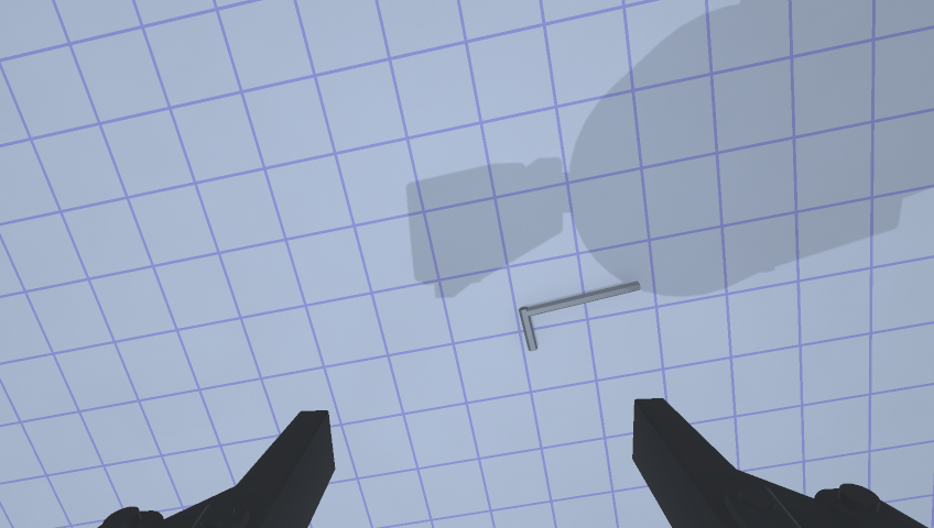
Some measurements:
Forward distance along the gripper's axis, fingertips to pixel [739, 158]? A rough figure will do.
Still 8 centimeters.

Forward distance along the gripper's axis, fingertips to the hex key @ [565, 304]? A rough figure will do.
Still 8 centimeters.

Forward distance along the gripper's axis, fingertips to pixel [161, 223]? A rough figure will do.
Still 8 centimeters.

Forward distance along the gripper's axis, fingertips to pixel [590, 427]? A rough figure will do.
Still 8 centimeters.

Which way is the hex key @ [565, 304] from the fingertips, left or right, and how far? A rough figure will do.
Approximately 4 centimeters right.

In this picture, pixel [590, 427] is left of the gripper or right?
From what I can see, right.

